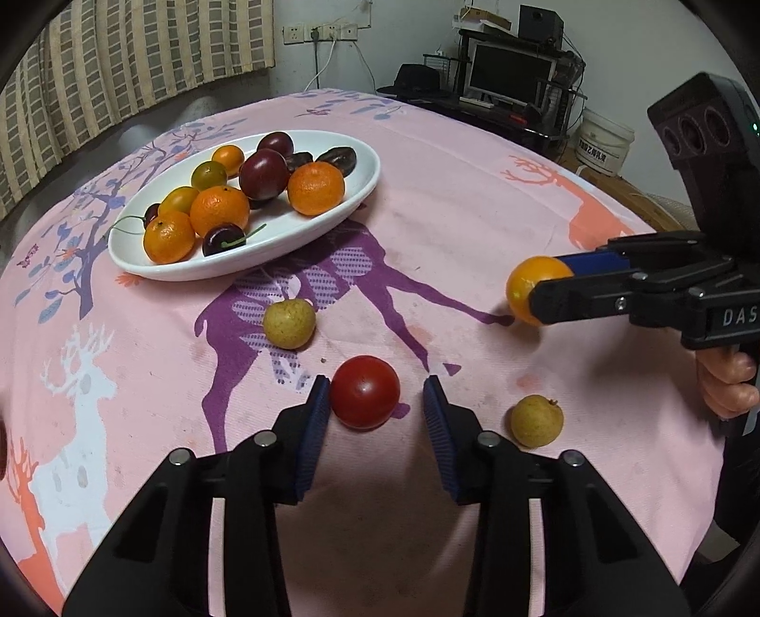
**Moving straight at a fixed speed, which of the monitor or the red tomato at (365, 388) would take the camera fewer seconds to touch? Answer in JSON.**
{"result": "the red tomato"}

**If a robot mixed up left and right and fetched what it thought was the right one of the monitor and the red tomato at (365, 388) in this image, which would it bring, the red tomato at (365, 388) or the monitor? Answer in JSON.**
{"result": "the red tomato"}

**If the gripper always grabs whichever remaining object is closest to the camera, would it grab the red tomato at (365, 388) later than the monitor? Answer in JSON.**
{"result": "no"}

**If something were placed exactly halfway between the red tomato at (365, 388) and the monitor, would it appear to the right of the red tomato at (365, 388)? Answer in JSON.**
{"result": "yes"}

